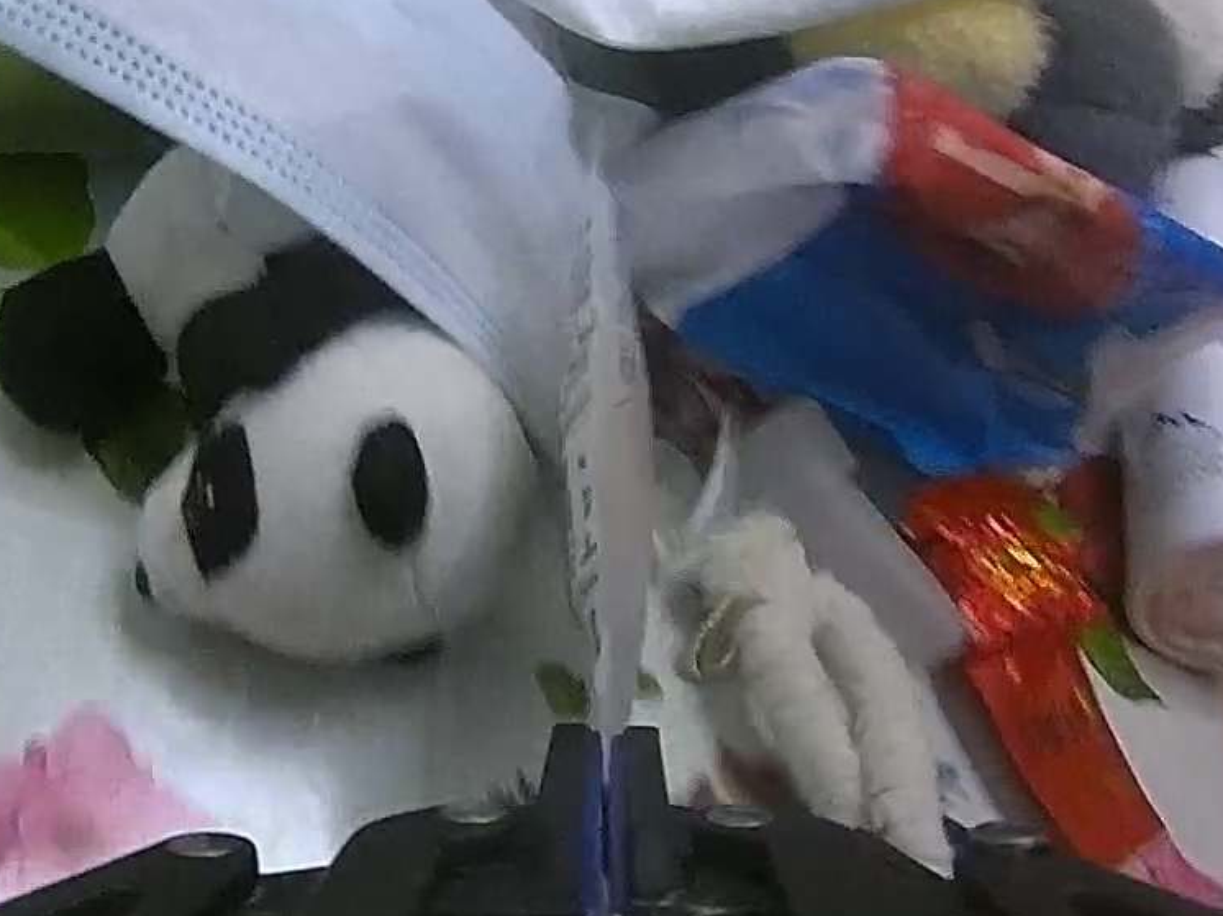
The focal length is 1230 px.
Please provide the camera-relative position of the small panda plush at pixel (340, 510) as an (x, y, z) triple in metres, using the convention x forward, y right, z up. 0.172, -0.037, -0.005
